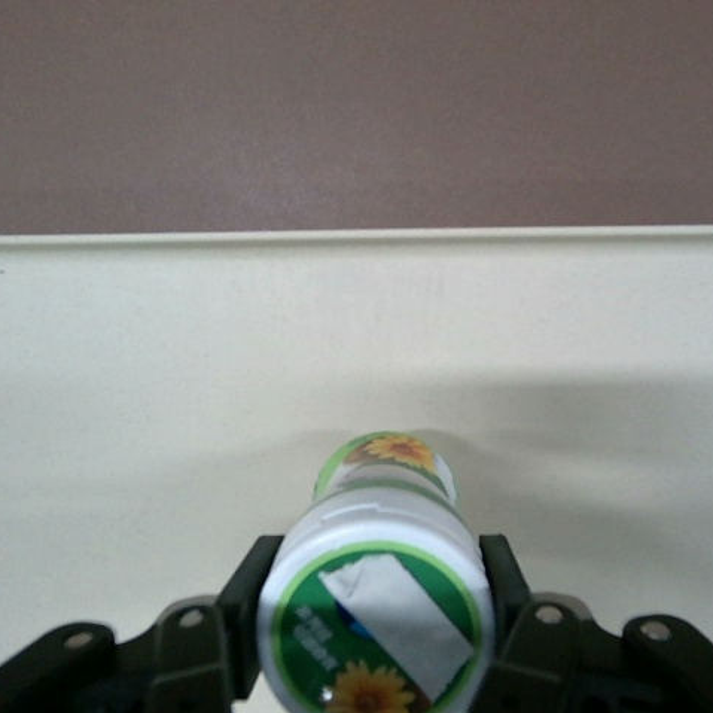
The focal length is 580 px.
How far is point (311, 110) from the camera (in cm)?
22.9
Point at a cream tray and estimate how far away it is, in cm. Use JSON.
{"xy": [116, 371], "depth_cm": 24.0}
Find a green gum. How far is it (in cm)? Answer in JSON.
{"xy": [378, 611], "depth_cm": 12.3}
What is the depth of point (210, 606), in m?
0.111
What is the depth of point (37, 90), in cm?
23.3
